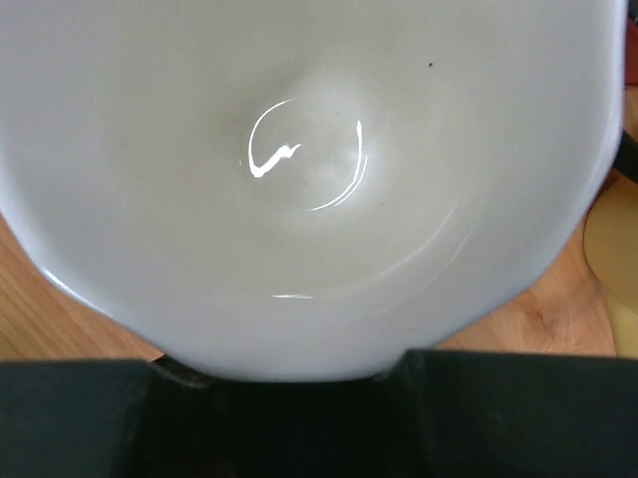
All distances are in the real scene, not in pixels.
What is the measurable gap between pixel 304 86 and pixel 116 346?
128 millimetres

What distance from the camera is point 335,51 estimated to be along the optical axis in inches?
5.31

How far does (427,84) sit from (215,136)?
0.211 ft

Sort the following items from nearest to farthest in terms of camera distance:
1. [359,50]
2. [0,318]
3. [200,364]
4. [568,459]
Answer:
[568,459]
[200,364]
[359,50]
[0,318]

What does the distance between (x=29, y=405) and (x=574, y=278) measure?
21.8cm

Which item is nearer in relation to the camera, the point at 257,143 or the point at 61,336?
the point at 257,143

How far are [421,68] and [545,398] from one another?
102mm

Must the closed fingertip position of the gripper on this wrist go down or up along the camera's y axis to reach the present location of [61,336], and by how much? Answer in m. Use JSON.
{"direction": "down", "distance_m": 0.023}

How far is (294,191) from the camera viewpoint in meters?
0.146

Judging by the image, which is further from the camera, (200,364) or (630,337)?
(630,337)

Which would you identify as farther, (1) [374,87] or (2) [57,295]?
(2) [57,295]

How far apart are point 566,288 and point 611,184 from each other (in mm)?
49

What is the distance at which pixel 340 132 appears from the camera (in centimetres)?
14.5

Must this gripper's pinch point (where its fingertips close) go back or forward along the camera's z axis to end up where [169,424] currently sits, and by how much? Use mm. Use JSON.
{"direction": "back", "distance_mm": 103}

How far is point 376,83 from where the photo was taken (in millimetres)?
132

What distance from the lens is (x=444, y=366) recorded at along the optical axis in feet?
0.115

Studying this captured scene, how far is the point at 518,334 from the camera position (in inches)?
7.97

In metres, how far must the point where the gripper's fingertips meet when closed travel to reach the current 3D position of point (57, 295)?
0.092

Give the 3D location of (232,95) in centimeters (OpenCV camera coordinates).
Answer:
(-2.8, -4.6, 13.5)

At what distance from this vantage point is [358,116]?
5.59 inches

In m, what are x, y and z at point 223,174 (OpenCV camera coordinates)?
(-0.029, -0.020, 0.130)

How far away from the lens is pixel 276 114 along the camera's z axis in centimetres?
14.5

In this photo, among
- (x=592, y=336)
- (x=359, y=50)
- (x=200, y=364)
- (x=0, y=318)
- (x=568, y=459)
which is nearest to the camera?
(x=568, y=459)

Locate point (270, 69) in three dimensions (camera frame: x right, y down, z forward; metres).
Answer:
(-0.016, -0.055, 0.138)

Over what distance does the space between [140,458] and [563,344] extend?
21.7 centimetres

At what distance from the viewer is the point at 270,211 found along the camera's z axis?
141 millimetres

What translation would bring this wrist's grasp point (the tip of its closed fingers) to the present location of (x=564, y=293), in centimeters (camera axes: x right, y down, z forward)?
(12.6, 0.8, 5.2)
